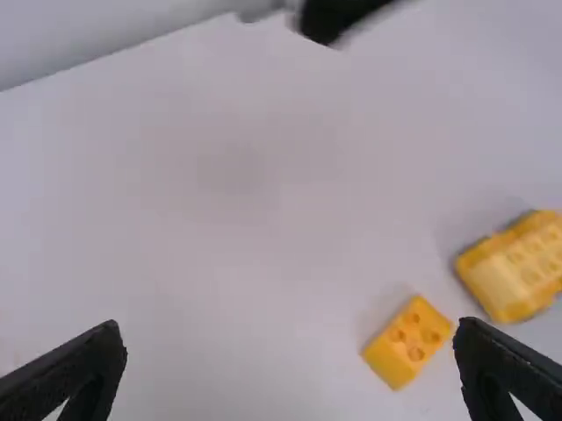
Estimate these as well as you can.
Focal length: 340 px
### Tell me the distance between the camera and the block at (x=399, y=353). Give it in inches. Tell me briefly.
Approximately 8.7 inches.

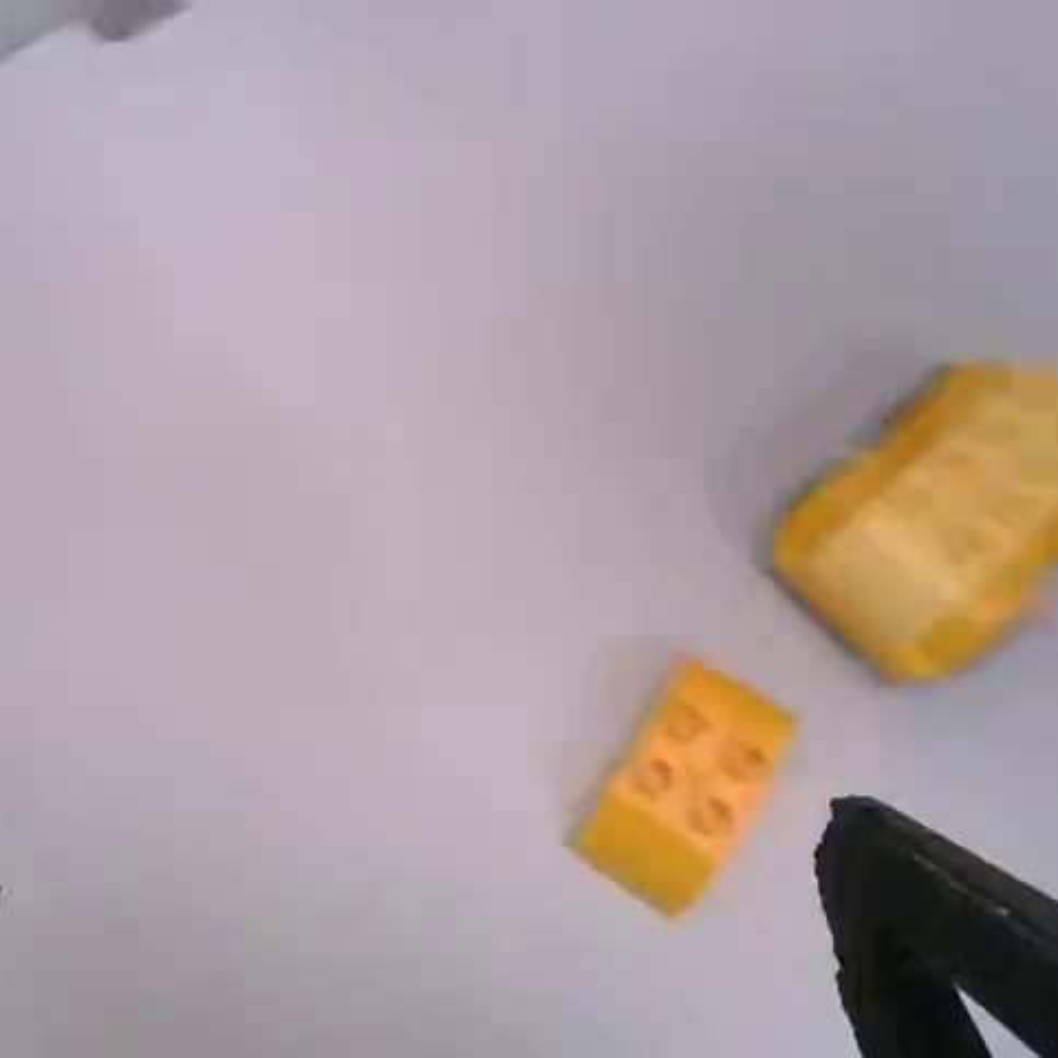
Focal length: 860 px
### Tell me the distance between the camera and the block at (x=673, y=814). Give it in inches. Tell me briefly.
Approximately 8.1 inches.

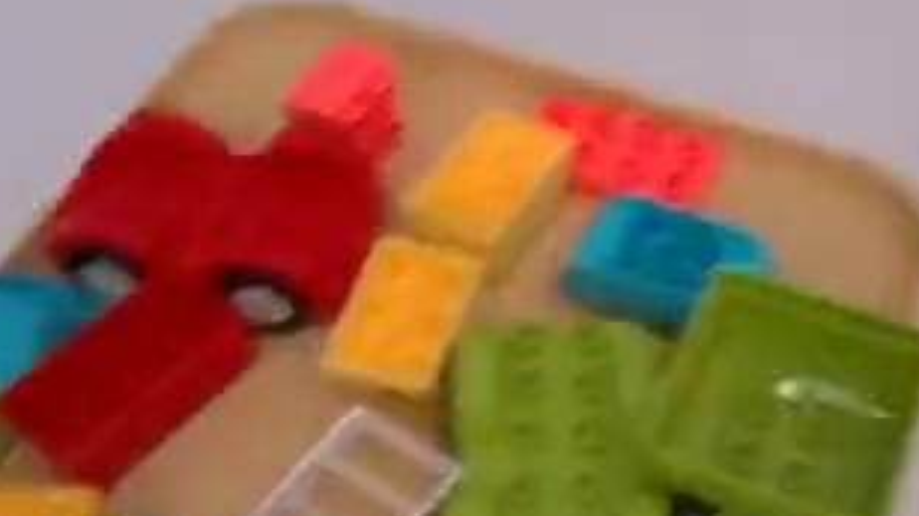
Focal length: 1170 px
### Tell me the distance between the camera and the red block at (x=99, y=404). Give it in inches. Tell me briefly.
Approximately 12.4 inches.

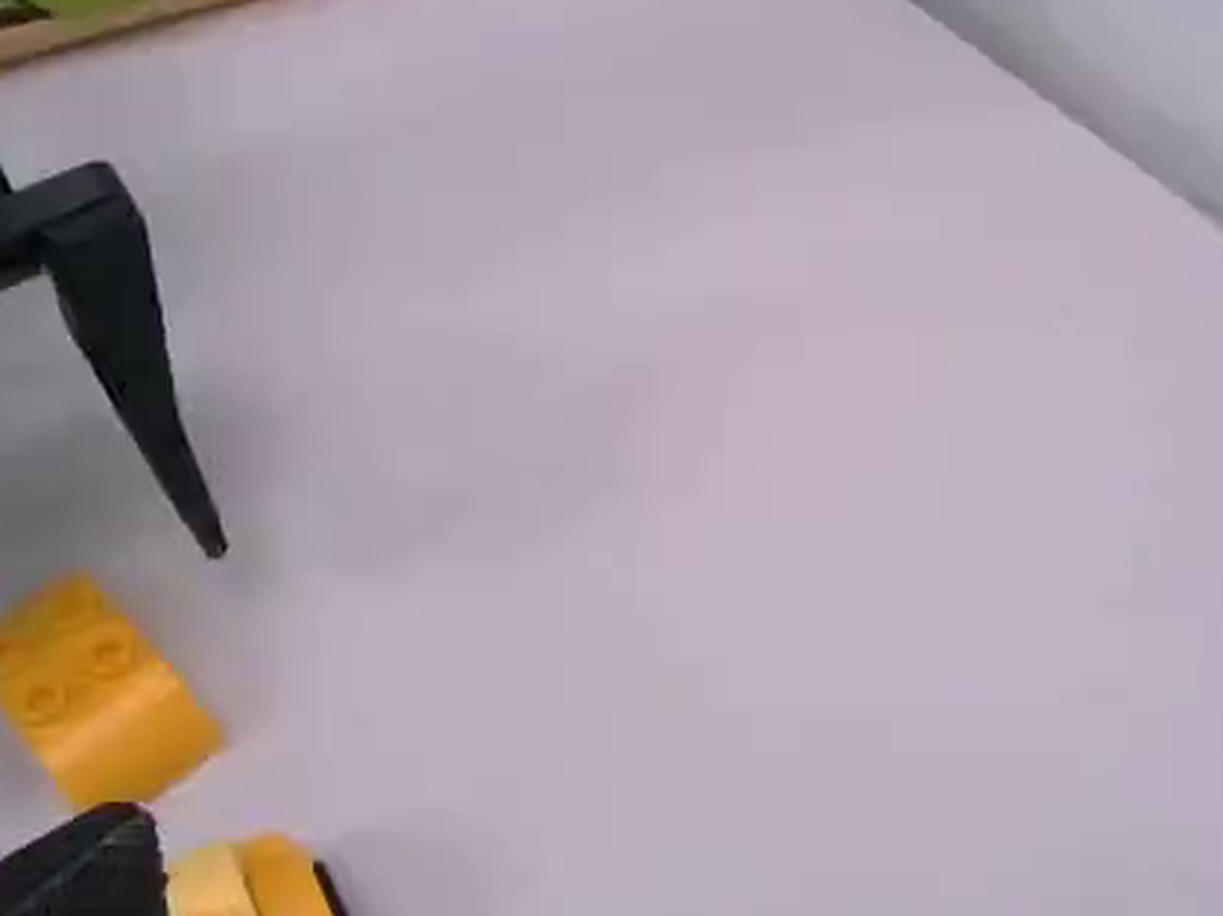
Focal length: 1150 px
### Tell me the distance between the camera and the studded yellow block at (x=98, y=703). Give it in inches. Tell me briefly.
Approximately 9.8 inches.

